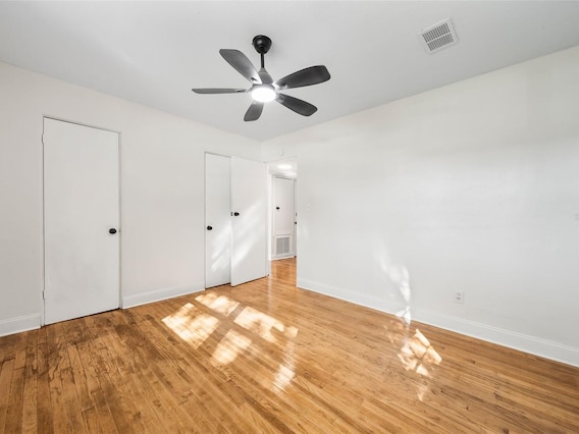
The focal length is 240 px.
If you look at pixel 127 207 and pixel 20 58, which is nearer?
pixel 20 58

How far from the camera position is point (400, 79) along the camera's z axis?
2.48 m

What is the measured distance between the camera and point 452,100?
2.56 meters

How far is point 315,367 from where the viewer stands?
1890mm

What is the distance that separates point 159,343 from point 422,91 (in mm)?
3784

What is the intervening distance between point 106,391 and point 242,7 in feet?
9.04

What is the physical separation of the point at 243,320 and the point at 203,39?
2706mm

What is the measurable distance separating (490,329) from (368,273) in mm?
1273

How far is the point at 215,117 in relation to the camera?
3429 millimetres

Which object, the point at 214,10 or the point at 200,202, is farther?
the point at 200,202

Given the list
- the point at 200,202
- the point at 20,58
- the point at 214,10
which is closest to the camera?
the point at 214,10

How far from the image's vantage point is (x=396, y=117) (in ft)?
9.66

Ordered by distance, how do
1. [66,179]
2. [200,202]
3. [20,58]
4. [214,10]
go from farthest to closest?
[200,202] → [66,179] → [20,58] → [214,10]

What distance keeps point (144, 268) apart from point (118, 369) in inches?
59.3

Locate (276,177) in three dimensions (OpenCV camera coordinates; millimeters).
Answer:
(-333, -1006, 6105)

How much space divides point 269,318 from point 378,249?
161 cm

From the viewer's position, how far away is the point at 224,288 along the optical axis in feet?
12.6

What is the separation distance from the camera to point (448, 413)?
1.49 metres

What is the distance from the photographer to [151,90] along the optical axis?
2.68m

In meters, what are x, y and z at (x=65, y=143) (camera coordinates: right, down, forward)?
(-2.46, -0.81, 2.57)

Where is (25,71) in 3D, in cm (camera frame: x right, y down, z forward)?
(-262, -144, 232)

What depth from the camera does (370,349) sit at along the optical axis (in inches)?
85.0
